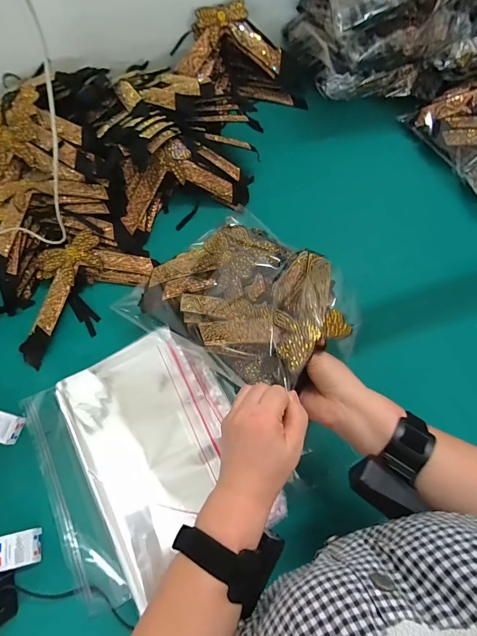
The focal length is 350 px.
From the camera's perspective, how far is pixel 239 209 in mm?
613

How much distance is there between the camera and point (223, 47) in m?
0.663

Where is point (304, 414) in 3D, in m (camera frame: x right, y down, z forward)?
(0.063, 0.093, 0.331)

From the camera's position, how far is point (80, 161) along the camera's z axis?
1.871 feet

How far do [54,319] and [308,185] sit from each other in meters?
0.626

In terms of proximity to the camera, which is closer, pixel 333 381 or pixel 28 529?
pixel 333 381

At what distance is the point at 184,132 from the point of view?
0.591 metres

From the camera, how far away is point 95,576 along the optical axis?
437 mm

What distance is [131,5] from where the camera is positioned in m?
0.789

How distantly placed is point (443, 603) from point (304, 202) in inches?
31.29

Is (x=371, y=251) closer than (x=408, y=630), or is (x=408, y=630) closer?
(x=408, y=630)

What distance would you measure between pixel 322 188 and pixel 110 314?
568 mm

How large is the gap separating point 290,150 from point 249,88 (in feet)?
0.496

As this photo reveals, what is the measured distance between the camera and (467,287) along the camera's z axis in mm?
799

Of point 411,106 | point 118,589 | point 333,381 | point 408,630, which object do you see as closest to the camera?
point 408,630

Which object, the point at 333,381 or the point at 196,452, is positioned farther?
the point at 196,452

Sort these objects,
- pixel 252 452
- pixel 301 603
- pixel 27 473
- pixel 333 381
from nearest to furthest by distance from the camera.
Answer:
1. pixel 301 603
2. pixel 252 452
3. pixel 333 381
4. pixel 27 473

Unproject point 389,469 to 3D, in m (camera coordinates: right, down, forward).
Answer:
(0.138, 0.139, 0.317)

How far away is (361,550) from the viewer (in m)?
0.259

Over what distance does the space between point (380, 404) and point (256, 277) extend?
23.7 cm

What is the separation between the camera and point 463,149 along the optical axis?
1.988 feet

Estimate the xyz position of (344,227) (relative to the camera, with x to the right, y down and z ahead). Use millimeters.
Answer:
(265, -225, 861)

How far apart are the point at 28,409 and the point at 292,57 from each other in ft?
2.600
